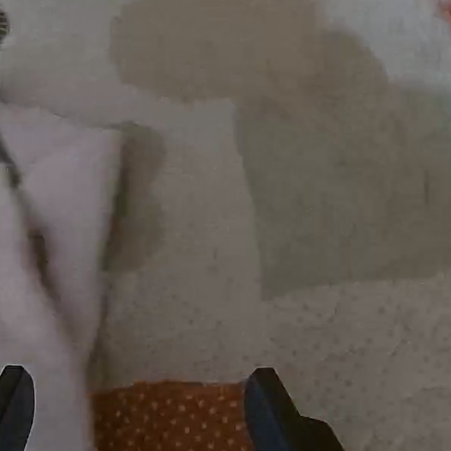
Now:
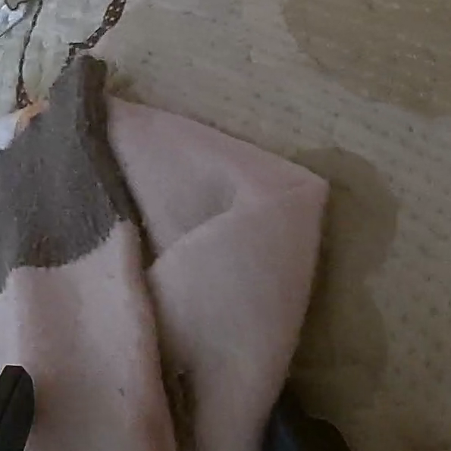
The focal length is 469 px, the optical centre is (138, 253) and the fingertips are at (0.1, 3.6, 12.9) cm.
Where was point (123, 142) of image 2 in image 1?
out of view
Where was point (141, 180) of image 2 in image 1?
[10, 142]
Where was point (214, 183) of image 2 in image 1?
[56, 142]
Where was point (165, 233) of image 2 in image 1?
[27, 167]
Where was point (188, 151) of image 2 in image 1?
[40, 126]
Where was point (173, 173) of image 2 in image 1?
[31, 138]
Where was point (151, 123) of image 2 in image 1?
[17, 112]
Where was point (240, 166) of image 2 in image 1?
[72, 133]
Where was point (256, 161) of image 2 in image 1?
[81, 127]
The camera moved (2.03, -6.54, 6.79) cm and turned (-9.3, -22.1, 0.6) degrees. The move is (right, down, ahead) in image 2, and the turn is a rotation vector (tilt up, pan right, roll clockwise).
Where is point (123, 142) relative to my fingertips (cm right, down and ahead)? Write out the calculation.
In image 1: out of view, so can't triangulate
Depth: about 14.9 cm
Right of the camera = (x - centre x) * depth / focal length = (123 - 138) * 14.9 / 469 = -0.5 cm
Down from the camera = (y - centre y) * depth / focal length = (142 - 253) * 14.9 / 469 = -3.5 cm
Offset = (right, down, depth) - fingertips = (-0.5, -3.5, 14.9) - (0.1, 3.6, 12.9) = (-0.6, -7.1, 2.0) cm
Between the fingers? no
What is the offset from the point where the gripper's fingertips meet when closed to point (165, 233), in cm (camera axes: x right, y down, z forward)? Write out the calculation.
In image 1: (27, 167)
Lens distortion: small
With the camera's turn undone = (27, 167) rotated by (9.3, 22.1, -0.6) degrees = (209, 87)
Disparity in y = 87 - 233 = -146 px
Pixels from centre = 87 - 253 = -166 px
Depth = (focal length * move down - pixels from centre * move ahead) / disparity = (469 * (-6.54) - (-166) * 6.79) / (-146) = (-3067.26 - (-1127.14)) / (-146) = -1940.12 / (-146) = 13.3 cm
Right of the camera = (x - centre x) * depth / focal length = (165 - 138) * 13.3 / 469 = 0.8 cm
Down from the camera = (y - centre y) * depth / focal length = (233 - 253) * 13.3 / 469 = -0.6 cm
Offset = (right, down, depth) - fingertips = (0.8, -0.6, 13.3) - (0.1, 3.6, 12.9) = (0.7, -4.2, 0.4) cm
Between the fingers? no
